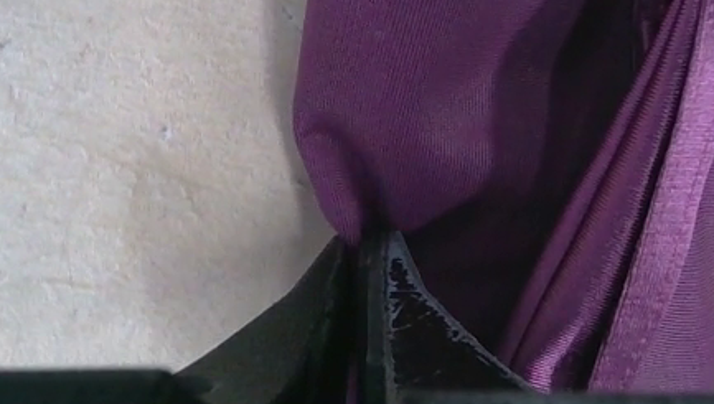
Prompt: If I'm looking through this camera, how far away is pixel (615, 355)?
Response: Around 110 millimetres.

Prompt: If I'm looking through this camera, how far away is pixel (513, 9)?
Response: Around 119 millimetres.

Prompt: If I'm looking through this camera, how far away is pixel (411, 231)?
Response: Around 140 millimetres.

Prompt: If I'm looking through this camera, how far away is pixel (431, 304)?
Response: Around 109 millimetres.

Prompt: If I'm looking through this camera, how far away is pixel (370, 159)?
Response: Around 131 millimetres.

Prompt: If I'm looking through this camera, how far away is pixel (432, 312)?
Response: Around 105 millimetres.

